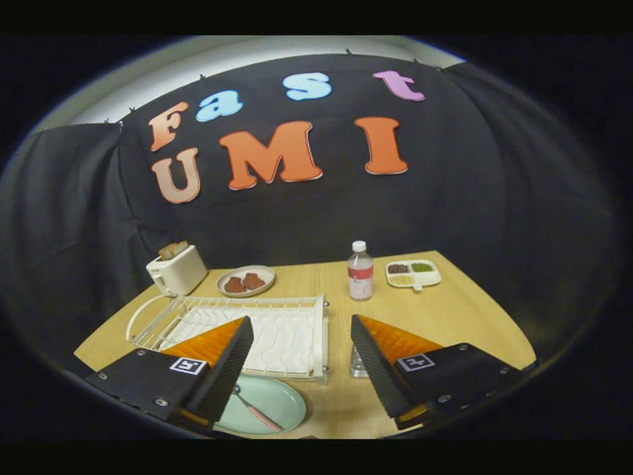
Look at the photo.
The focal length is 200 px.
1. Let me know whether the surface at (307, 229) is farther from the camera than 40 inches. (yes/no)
no
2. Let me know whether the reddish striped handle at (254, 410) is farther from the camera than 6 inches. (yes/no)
yes
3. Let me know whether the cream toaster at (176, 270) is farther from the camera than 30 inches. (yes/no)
no
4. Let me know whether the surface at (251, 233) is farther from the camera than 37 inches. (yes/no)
no
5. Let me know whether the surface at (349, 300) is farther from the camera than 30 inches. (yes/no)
no
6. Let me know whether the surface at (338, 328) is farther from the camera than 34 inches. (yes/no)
no
